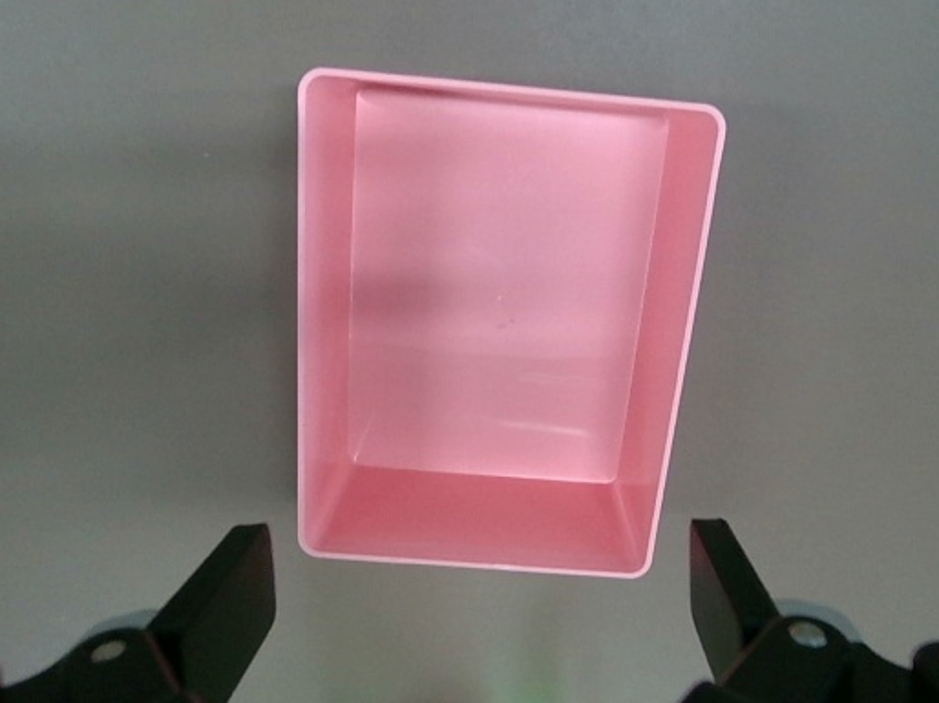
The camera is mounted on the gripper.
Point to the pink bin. [497, 327]
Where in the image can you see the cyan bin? Not in the image.
